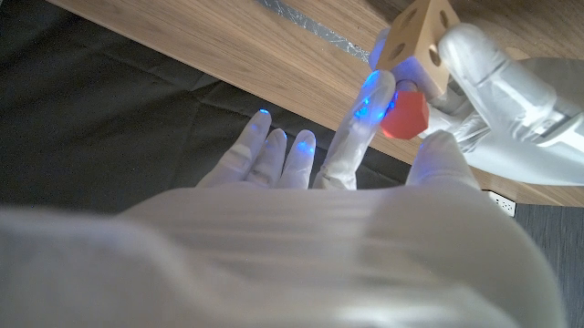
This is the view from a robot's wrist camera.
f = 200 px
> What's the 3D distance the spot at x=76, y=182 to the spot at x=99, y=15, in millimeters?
288 mm
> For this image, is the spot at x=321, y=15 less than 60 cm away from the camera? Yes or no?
yes
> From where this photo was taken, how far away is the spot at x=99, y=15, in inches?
14.6 in
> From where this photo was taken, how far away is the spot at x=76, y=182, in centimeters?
38.2 cm
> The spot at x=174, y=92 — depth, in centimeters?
44.2 cm
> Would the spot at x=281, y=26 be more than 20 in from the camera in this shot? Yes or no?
no
